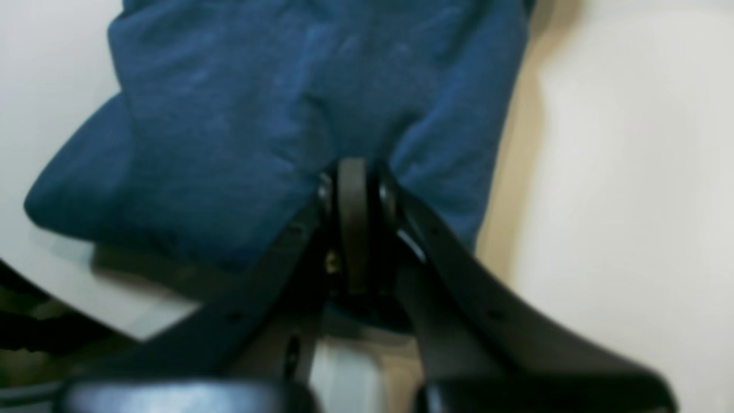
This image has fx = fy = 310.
Need depth of the blue T-shirt near (x=274, y=115) from the camera. Report lengths in mm. Just the number.
126
between pixel (x=113, y=280) and pixel (x=104, y=232) which is further from camera
pixel (x=113, y=280)
Please tell me the depth of pixel (x=141, y=25) as seen from the camera. Report lengths in mm. Just the number.
138
From the viewpoint of this shot, is pixel (x=257, y=69) under 80mm away? Yes or no?
No.
